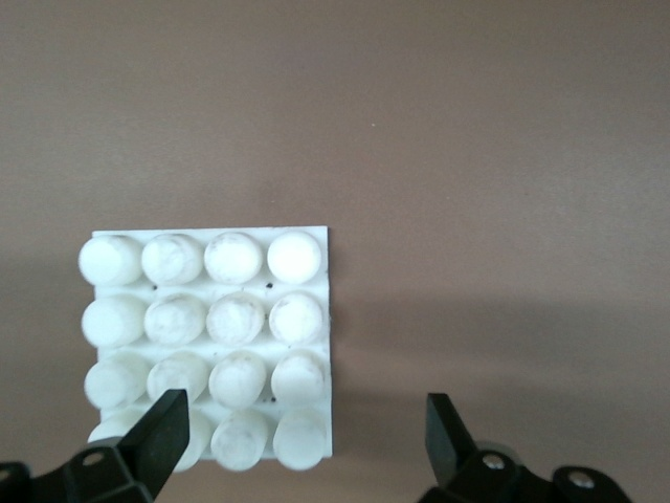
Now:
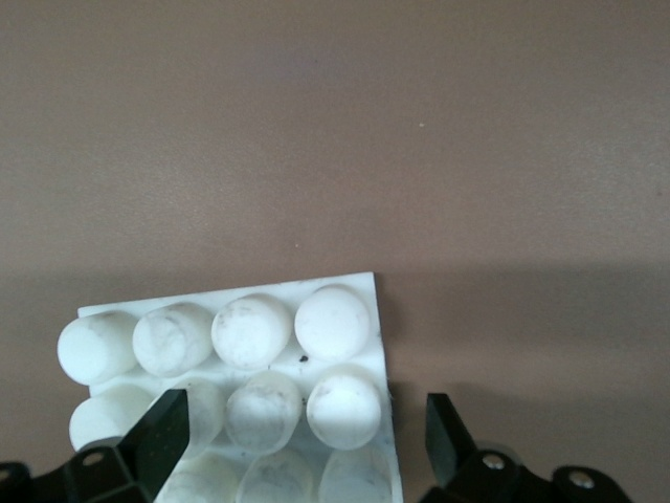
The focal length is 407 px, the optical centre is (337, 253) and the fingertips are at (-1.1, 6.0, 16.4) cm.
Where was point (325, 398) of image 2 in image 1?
[284, 307]
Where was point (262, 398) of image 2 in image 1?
[237, 305]
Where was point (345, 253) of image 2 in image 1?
[308, 210]
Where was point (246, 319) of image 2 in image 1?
[232, 245]
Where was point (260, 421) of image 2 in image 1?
[234, 322]
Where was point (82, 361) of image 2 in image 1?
[100, 267]
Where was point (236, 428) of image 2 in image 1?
[215, 325]
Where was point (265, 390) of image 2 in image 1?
[240, 300]
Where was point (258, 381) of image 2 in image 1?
[235, 295]
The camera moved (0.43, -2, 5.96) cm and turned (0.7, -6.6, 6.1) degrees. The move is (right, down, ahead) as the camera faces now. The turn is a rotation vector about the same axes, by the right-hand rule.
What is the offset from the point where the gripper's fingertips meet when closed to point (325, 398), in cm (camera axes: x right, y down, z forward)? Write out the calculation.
Match in image 1: (284, 307)
Lens distortion: small
Without the rotation = (284, 307) rotated by (-0.7, 6.6, -6.1) degrees = (337, 314)
Parallax in y = 314 - 398 = -84 px
Pixels from centre = 314 - 253 = 61 px
Depth = (focal length * move down - pixels from centre * move ahead) / parallax = (407 * (-2) - 61 * 5.96) / (-84) = (-814 - 363.56) / (-84) = -1177.56 / (-84) = 14.0 cm
Right of the camera = (x - centre x) * depth / focal length = (325 - 337) * 14.0 / 407 = -0.4 cm
Down from the camera = (y - centre y) * depth / focal length = (398 - 253) * 14.0 / 407 = 5.0 cm
From the fingertips = (right, down, depth) - fingertips = (-0.4, 5.0, 14.0) - (-1.1, 6.0, 16.4) = (0.7, -1.0, -2.4) cm
Between the fingers? maybe
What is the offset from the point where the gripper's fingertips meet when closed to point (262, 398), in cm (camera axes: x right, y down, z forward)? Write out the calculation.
Match in image 1: (237, 305)
Lens distortion: small
Without the rotation = (237, 305) rotated by (-0.7, 6.6, -6.1) degrees = (292, 317)
Parallax in y = 317 - 398 = -81 px
Pixels from centre = 317 - 253 = 64 px
Depth = (focal length * move down - pixels from centre * move ahead) / parallax = (407 * (-2) - 64 * 5.96) / (-81) = (-814 - 381.44) / (-81) = -1195.44 / (-81) = 14.8 cm
Right of the camera = (x - centre x) * depth / focal length = (262 - 337) * 14.8 / 407 = -2.7 cm
Down from the camera = (y - centre y) * depth / focal length = (398 - 253) * 14.8 / 407 = 5.3 cm
From the fingertips = (right, down, depth) - fingertips = (-2.7, 5.3, 14.8) - (-1.1, 6.0, 16.4) = (-1.6, -0.7, -1.6) cm
Between the fingers? yes
